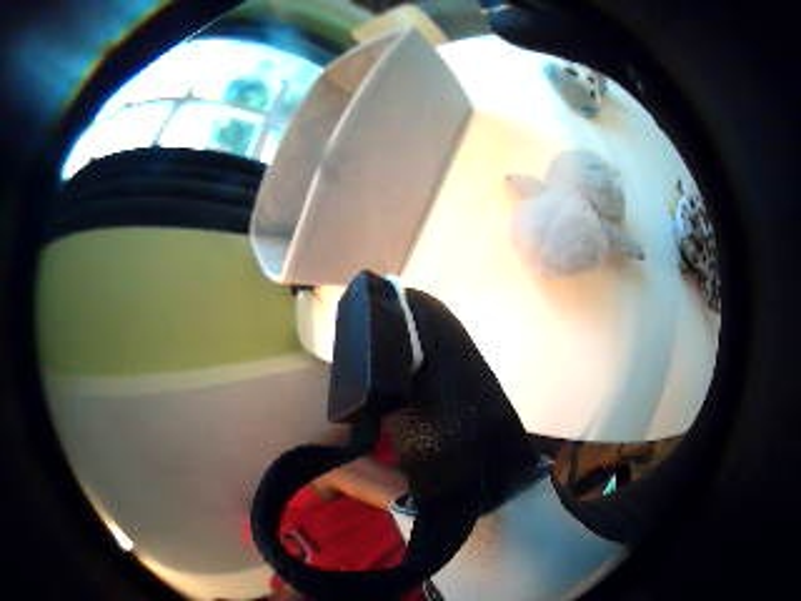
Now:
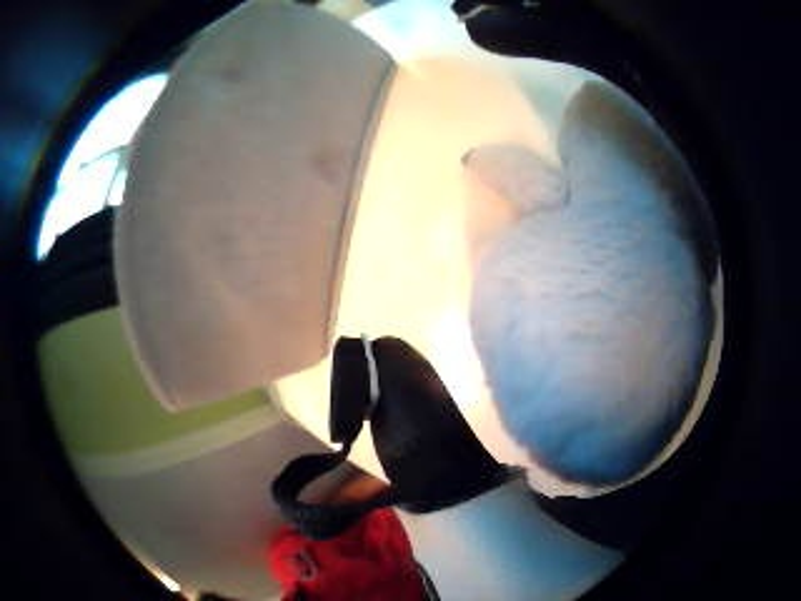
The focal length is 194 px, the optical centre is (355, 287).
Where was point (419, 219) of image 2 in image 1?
[469, 198]
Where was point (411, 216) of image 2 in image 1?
[465, 197]
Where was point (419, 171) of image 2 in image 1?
[471, 174]
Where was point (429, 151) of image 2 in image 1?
[478, 165]
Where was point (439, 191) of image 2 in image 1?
[481, 186]
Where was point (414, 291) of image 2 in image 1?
[463, 237]
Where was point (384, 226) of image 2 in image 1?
[448, 200]
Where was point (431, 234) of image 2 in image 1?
[476, 207]
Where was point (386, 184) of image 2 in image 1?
[452, 178]
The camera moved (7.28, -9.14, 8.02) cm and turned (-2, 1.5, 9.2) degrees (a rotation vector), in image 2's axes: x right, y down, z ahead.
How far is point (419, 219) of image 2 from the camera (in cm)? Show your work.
Same point in image 1: (469, 198)
Lens distortion: too large to triangulate
Depth by eye ≈ 12.6 cm
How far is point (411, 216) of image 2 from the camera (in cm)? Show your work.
Same point in image 1: (465, 197)
Lens distortion: too large to triangulate
Depth by eye ≈ 12.9 cm
